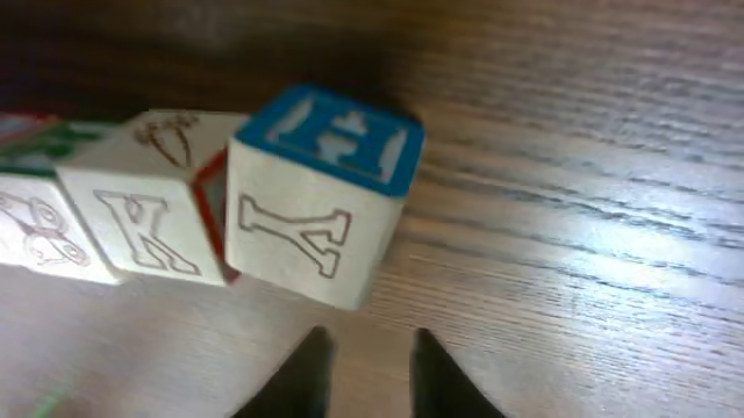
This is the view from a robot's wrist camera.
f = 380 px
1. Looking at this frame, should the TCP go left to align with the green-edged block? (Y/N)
Y
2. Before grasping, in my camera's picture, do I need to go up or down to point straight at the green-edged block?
Up, as the camera sees it.
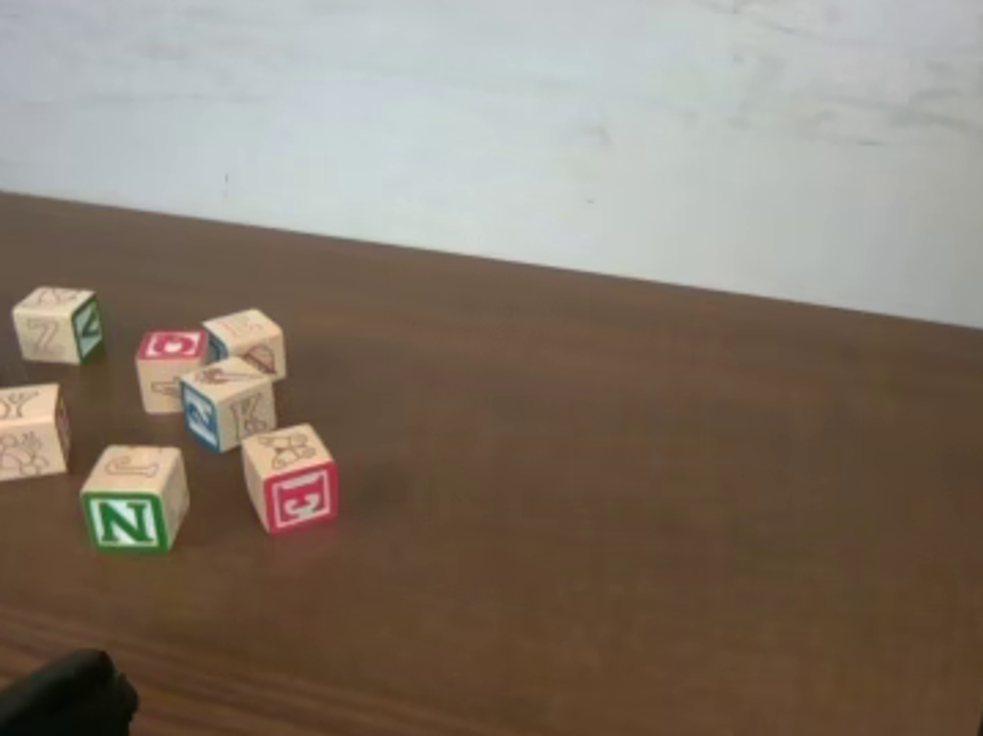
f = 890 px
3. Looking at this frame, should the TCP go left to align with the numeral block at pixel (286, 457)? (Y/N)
Y
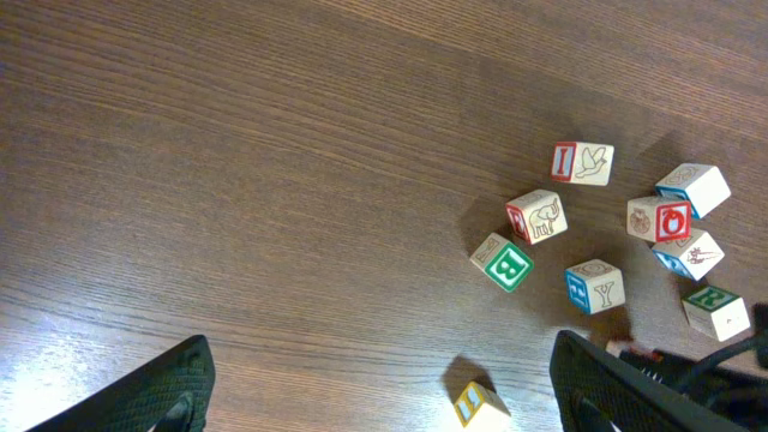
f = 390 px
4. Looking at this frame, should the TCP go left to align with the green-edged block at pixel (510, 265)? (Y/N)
N
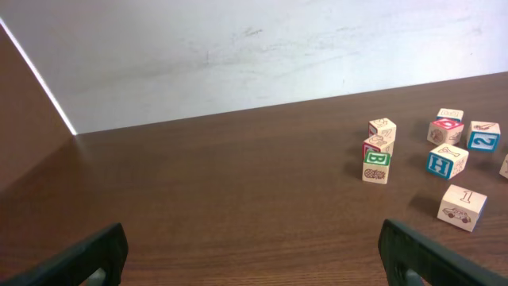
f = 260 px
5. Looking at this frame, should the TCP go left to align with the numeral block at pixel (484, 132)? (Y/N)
N
